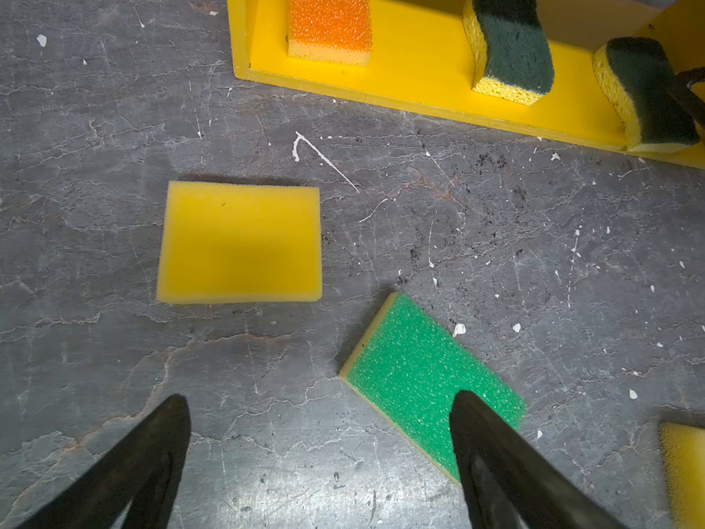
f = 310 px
For someone standing opposite the camera and facing it, is the orange sponge at pixel 329,14 to their right or left of the scourer at pixel 630,64?
A. right
B. left
-> A. right
Would packing the yellow sponge at pixel 241,250 away shrink the tally of items left of the gripper in the camera's view?
A. no
B. yes
-> B. yes
With the camera held level facing south, which way from centre lies the yellow sponge at pixel 241,250, west or east?
A. west
B. east
-> B. east
Does a leftward nudge carry the scourer at pixel 630,64 away from the centre or toward the centre of the image?
A. away from the centre
B. toward the centre
-> B. toward the centre
Pulled directly away from the camera, would the scourer at pixel 630,64 lead the way ahead of the green sponge at pixel 409,366?
A. yes
B. no
-> A. yes
Scanning the photo from top to bottom, which of the yellow sponge at pixel 241,250 or the scourer at pixel 630,64 would you reach first?
A. the yellow sponge
B. the scourer
-> B. the scourer
